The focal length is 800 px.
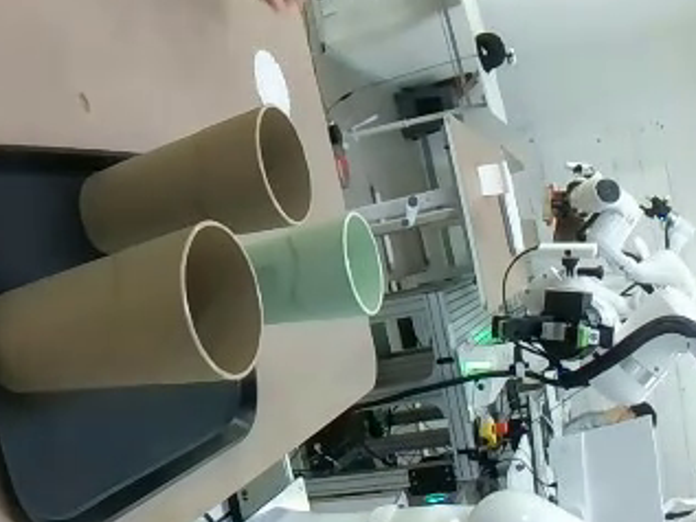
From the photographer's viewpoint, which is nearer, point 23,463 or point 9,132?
point 23,463

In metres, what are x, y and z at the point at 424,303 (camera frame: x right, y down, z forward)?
(0.250, 0.137, 2.570)

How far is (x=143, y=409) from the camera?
57.4cm

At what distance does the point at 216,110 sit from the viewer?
77.0cm

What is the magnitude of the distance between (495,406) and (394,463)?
1.573ft

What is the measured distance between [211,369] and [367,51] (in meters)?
3.439

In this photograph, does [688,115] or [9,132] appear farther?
[688,115]

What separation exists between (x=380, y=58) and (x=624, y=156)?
1.482 m

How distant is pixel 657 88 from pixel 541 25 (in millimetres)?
748

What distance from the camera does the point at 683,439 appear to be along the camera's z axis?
399.1 cm

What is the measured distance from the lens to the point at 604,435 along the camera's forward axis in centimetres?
258.7

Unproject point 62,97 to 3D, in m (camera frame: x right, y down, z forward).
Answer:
(-0.206, -0.122, 0.547)

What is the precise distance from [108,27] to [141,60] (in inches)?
1.89

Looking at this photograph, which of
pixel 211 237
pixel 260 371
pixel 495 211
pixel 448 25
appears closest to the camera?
pixel 211 237

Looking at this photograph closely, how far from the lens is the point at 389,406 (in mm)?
2832

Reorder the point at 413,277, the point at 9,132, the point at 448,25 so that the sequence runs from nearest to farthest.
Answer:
the point at 9,132, the point at 413,277, the point at 448,25

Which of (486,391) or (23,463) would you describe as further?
(486,391)

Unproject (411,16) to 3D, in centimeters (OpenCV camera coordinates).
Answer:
(30.7, -114.1, 359.3)

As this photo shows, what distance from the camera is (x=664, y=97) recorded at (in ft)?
13.259

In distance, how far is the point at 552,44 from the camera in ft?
13.466

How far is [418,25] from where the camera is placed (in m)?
3.595

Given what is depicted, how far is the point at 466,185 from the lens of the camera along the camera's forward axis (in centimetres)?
214.2

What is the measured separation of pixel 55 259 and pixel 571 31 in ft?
12.911
